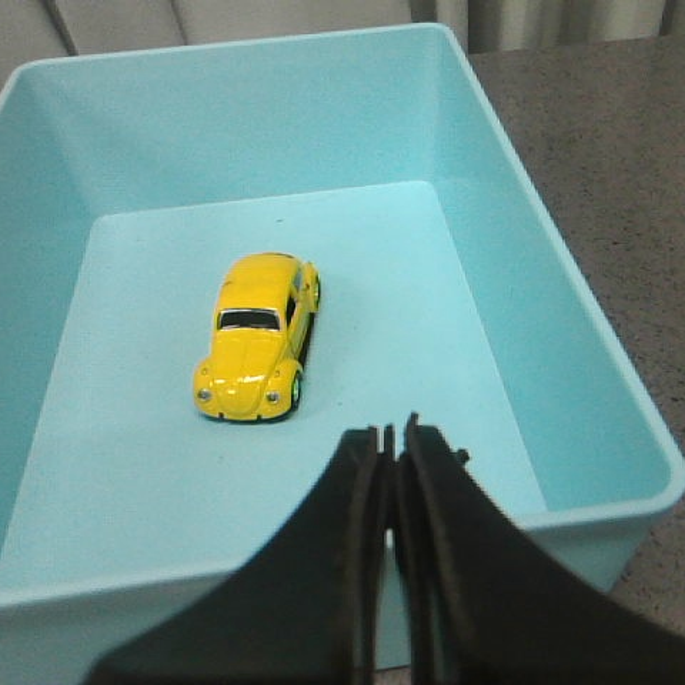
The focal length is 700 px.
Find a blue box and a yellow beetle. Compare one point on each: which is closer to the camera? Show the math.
Blue box: pixel (120, 177), depth ≈ 43.2 cm
Yellow beetle: pixel (250, 378), depth ≈ 31.4 cm
Comparison: 31.4 < 43.2
Closer to the camera: yellow beetle
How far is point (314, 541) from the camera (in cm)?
8.1
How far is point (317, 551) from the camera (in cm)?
7.8
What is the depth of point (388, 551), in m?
0.122
